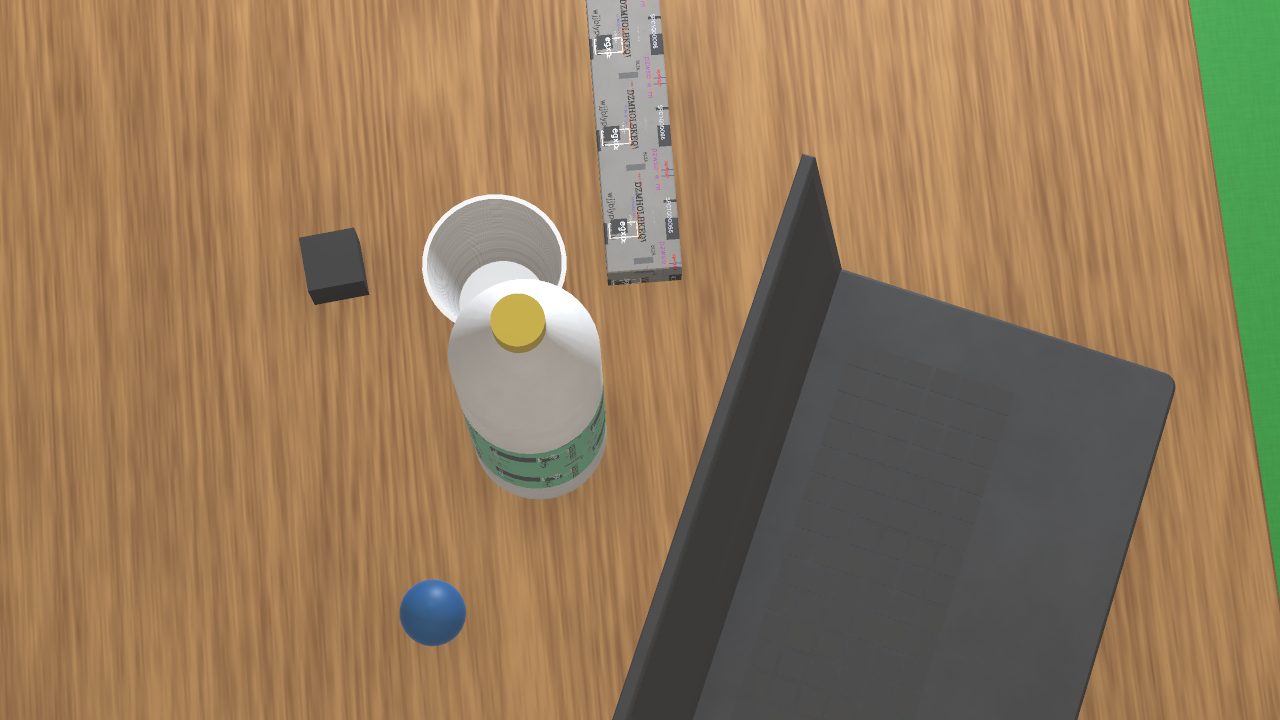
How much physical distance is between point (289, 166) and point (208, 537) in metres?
0.258

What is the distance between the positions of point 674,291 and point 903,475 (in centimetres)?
19.6

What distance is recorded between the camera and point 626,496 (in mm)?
1748

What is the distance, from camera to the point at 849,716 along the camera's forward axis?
1701 mm

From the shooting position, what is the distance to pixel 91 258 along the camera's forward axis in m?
1.786

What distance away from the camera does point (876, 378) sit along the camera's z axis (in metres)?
1.752

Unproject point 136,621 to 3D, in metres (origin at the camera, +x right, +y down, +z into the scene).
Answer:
(-0.327, 0.170, 1.730)

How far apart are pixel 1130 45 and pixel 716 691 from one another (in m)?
0.526

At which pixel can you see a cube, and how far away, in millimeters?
(334, 266), 1745 millimeters

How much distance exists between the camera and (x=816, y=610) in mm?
1717

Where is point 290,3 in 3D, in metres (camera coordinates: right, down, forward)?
(-0.240, -0.245, 1.826)

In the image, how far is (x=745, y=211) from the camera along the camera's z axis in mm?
1792

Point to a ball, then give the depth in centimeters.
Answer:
(432, 612), 168.8 centimeters

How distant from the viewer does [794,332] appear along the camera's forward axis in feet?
5.451

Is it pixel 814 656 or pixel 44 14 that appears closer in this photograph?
pixel 814 656

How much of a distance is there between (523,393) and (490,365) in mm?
25

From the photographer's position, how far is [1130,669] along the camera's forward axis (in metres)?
1.721
